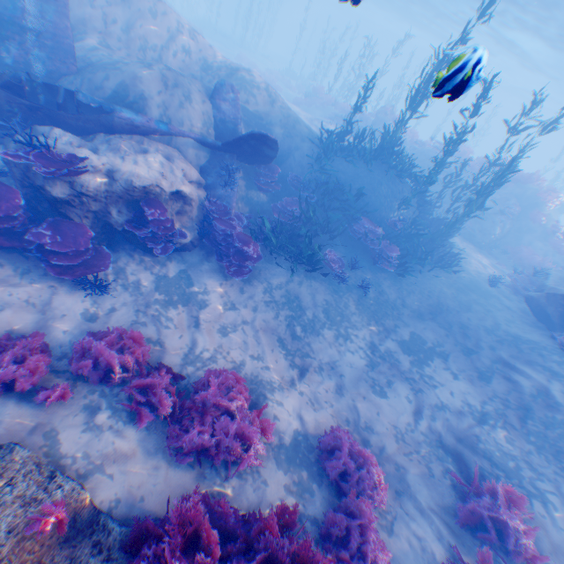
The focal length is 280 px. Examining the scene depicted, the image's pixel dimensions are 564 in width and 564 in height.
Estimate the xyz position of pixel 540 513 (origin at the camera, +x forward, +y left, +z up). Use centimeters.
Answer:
(589, -541, -484)

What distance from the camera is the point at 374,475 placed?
18.1 ft

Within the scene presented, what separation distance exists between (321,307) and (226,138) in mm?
6723

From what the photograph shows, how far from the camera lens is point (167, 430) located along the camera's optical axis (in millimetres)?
4992

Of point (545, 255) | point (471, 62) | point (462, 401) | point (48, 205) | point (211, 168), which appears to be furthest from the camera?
point (545, 255)

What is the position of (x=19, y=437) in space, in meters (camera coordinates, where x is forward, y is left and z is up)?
(4.03, 3.74, -2.22)

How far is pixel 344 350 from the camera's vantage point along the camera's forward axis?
853 cm

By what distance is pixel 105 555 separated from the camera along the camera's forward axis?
3324 mm

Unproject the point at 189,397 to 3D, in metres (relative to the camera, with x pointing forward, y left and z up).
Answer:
(5.52, 1.82, -2.27)

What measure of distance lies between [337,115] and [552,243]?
16.5 m

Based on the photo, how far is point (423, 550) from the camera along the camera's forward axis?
16.5 ft

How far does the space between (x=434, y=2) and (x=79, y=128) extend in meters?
40.6

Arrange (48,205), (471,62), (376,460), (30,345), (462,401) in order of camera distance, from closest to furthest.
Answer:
(471,62)
(30,345)
(376,460)
(48,205)
(462,401)

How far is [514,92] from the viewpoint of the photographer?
50.2m

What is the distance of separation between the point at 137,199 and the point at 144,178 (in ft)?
1.86

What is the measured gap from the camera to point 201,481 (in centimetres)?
461

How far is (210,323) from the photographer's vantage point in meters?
7.86

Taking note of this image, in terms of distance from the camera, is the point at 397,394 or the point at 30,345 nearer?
the point at 30,345

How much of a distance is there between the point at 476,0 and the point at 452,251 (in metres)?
26.9

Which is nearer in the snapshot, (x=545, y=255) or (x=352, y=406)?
(x=352, y=406)

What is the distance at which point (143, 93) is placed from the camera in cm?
859

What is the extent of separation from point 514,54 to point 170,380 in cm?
4741

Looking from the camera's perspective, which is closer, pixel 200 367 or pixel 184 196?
pixel 200 367
